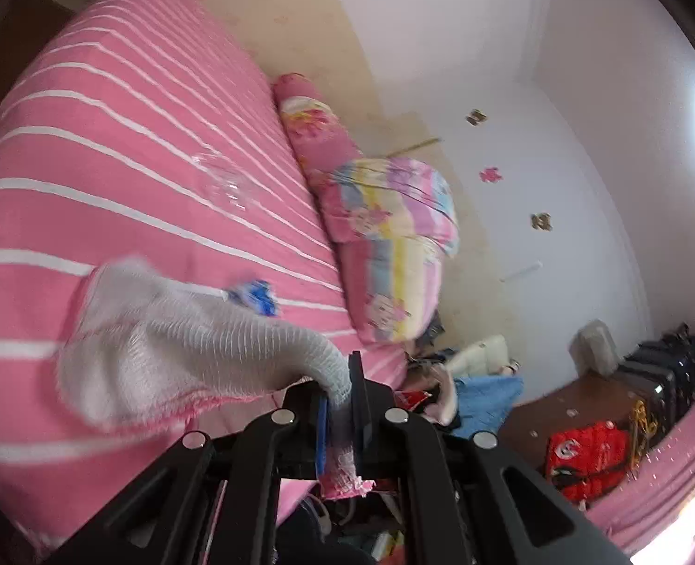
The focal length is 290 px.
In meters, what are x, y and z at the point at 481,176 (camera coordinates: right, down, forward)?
(1.052, -0.829, 1.949)

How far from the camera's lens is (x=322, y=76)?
155.2 cm

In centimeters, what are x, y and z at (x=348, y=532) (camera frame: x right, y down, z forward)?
(1.9, 120.2, 98.4)

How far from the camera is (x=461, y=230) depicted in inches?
77.43

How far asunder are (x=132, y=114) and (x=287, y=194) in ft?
1.640

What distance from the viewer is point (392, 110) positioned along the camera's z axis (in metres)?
2.121

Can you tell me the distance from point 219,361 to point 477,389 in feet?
4.762

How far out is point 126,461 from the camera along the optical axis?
133 millimetres

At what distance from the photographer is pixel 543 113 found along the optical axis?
1.793 m

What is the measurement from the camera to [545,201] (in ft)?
5.806

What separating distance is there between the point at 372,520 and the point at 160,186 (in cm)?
153.1

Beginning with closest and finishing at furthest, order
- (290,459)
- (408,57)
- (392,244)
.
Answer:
(290,459)
(392,244)
(408,57)

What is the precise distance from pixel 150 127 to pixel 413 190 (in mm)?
734

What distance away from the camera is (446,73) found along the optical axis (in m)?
1.770

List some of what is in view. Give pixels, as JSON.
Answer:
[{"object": "white mesh bag", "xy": [169, 340]}]

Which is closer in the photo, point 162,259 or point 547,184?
point 162,259

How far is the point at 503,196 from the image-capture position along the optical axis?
1883mm

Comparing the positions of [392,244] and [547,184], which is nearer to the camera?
[392,244]
